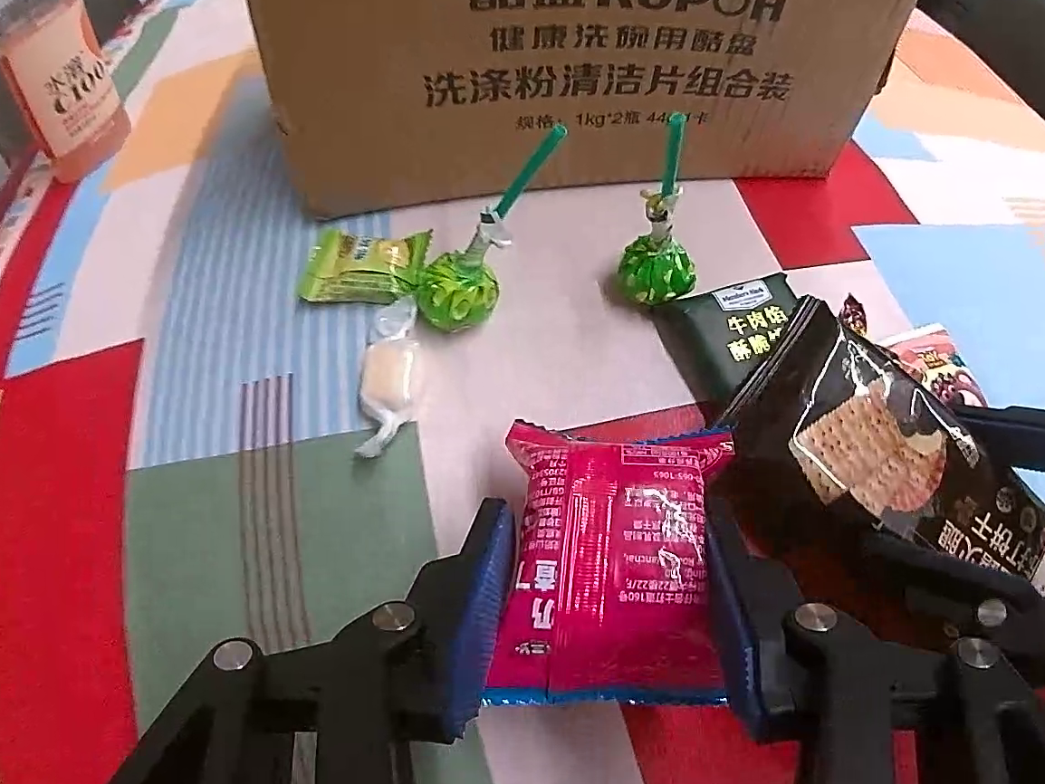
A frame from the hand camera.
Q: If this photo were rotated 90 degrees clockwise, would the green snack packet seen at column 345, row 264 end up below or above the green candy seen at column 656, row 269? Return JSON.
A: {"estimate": "above"}
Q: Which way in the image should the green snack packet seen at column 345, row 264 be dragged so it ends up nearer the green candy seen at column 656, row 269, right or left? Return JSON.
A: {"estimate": "right"}
